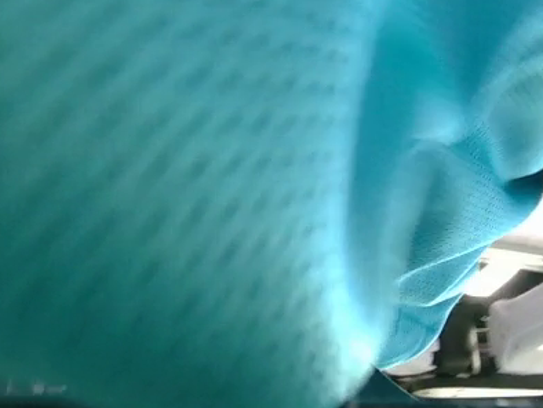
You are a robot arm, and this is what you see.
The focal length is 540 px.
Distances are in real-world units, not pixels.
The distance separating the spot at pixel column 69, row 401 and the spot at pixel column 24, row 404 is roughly 0.3 cm.
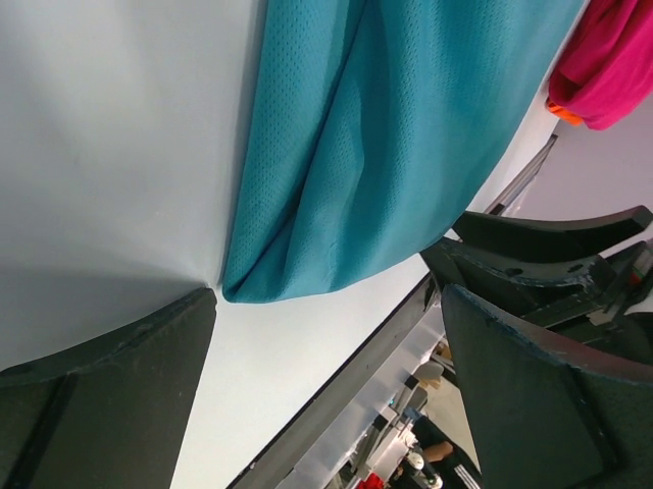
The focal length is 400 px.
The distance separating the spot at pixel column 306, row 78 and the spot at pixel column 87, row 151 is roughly 6.2 cm.
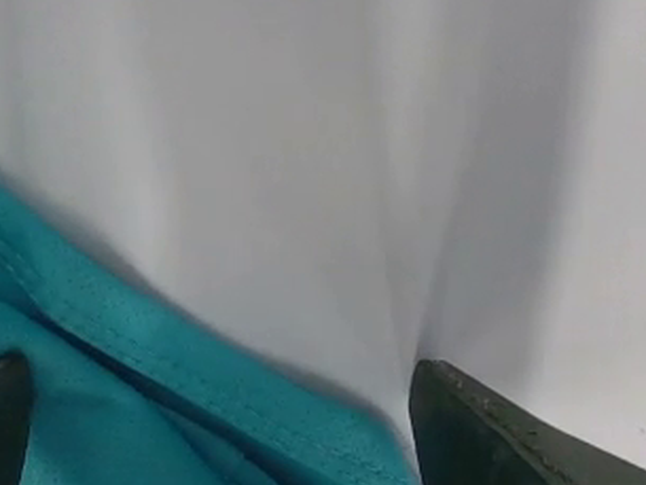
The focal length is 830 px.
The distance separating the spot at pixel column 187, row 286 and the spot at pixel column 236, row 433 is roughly 3.0 cm.
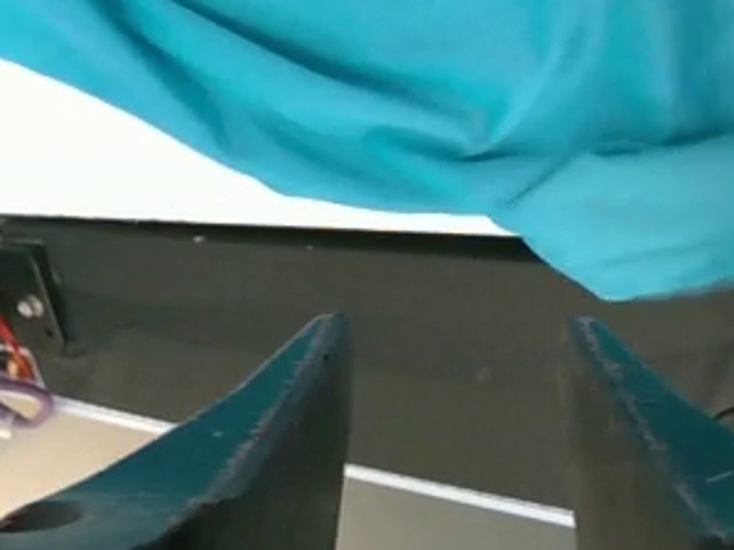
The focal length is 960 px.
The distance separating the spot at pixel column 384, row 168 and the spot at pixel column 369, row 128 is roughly 1.7 cm.
